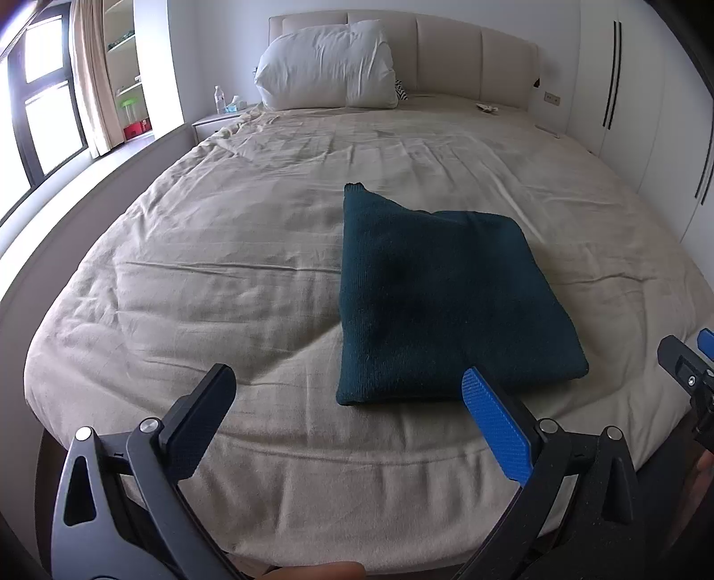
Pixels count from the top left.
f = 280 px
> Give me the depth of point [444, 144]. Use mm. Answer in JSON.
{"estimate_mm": 527}
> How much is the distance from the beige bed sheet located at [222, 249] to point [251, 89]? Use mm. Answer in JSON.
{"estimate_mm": 2072}
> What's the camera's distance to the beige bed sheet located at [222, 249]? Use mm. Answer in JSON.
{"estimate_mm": 266}
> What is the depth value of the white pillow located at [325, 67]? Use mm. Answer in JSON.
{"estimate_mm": 888}
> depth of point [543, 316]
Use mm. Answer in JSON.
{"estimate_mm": 185}
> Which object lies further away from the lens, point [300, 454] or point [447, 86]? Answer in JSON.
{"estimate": "point [447, 86]"}
